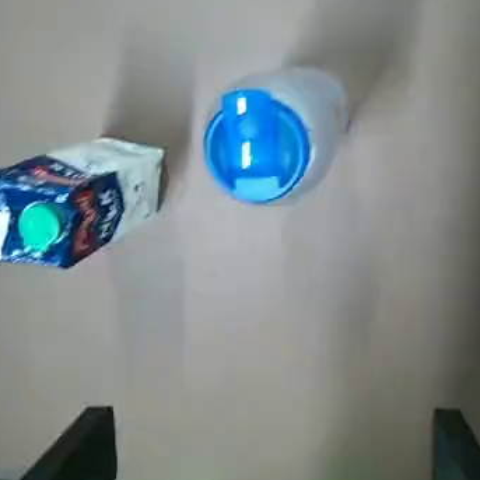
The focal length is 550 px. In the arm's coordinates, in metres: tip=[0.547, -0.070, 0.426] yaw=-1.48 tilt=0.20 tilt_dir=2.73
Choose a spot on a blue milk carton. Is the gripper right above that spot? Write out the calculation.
Blue milk carton: at (46, 210)
Going straight down, the gripper lands at: (344, 167)
Error right in the image ≈ -0.225 m
Error up in the image ≈ -0.008 m
Image right, in the arm's axes = (cos(yaw), sin(yaw)) = (cos(-1.48), sin(-1.48)) = (0.091, -0.996)
Image up, in the arm's axes = (-sin(yaw), cos(yaw)) = (0.996, 0.091)
Move = error right × image right + error up × image up = -0.225 × (0.091, -0.996) + (-0.008) × (0.996, 0.091) = (-0.028, 0.223) m
Goal = tip + move = (0.547, -0.070) + (-0.028, 0.223) = (0.519, 0.153) m
Length of the move = √((-0.028)² + 0.223²) = 0.225 m
Lined up (within 0.02 m)? 0.225 ≥ 0.02, so no
